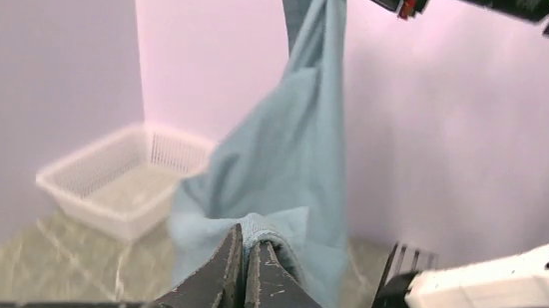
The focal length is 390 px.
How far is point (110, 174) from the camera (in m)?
0.969
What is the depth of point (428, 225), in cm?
83.8
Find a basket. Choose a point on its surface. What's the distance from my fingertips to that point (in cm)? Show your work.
Where the fingertips would meet: at (250, 239), depth ~ 14.9 cm
Basket: at (115, 185), depth ~ 96.4 cm
Ahead = object depth - fingertip depth = 96.4 - 14.9 = 81.5 cm
Right of the fingertips ~ -36.7 cm
Down from the fingertips ~ -3.5 cm
Distance = sqrt(ahead**2 + right**2 + down**2) = sqrt(81.5**2 + (-36.7)**2 + (-3.5)**2) = 89.5 cm
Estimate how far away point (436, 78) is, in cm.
69.0
